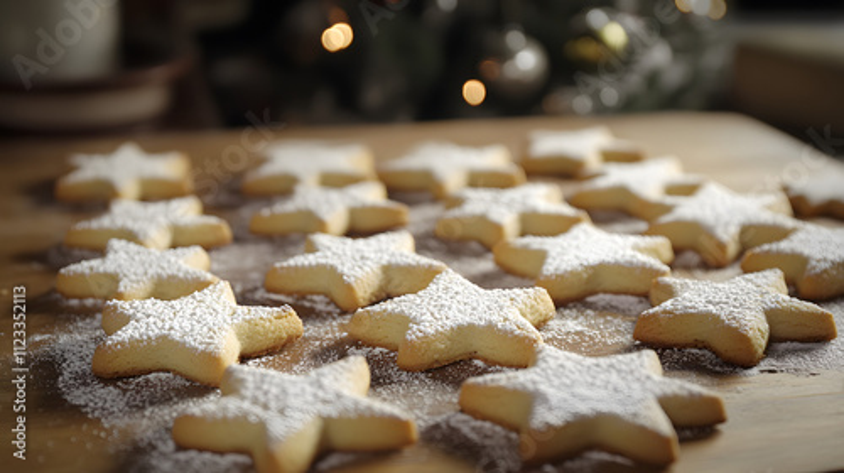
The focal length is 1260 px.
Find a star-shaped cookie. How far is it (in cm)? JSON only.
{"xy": [591, 404], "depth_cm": 32.1}
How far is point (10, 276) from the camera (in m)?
0.42
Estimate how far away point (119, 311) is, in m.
0.37
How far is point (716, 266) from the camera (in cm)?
43.0
